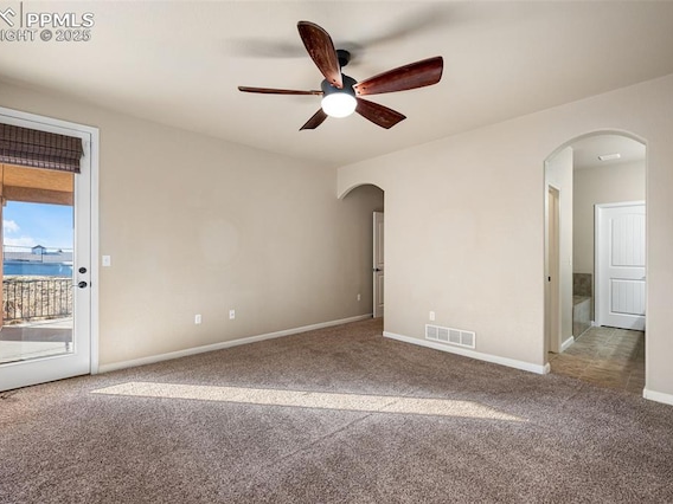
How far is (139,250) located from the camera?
11.9ft

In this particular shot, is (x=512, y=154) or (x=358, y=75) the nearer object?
(x=358, y=75)

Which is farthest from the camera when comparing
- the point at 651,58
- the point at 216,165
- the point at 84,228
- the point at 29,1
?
the point at 216,165

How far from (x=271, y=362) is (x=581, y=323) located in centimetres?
500

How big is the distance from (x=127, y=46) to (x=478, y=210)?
3.74m

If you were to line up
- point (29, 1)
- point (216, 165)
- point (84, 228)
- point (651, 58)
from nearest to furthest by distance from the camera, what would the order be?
point (29, 1)
point (651, 58)
point (84, 228)
point (216, 165)

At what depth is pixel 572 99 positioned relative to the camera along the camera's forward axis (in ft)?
10.7

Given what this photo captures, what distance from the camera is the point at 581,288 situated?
609 centimetres

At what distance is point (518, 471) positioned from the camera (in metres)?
1.95

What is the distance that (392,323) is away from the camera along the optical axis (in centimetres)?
492

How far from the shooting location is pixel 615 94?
10.2 feet

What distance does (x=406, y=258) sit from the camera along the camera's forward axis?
478 cm

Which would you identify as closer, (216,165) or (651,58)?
(651,58)

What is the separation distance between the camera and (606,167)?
5.76 m

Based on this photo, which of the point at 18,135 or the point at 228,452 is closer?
the point at 228,452

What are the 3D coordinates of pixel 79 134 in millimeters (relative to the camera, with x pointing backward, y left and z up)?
(-3259, 2584, 1186)

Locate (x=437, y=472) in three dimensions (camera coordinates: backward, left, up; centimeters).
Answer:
(-193, -58, -126)

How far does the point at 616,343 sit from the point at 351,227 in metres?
4.23

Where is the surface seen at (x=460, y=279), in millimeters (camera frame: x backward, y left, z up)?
(-4208, -1532, -346)

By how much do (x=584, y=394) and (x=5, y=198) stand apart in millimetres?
5460

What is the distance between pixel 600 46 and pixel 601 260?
470 cm

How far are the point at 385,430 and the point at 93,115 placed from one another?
4.01 meters

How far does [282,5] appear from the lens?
198 cm
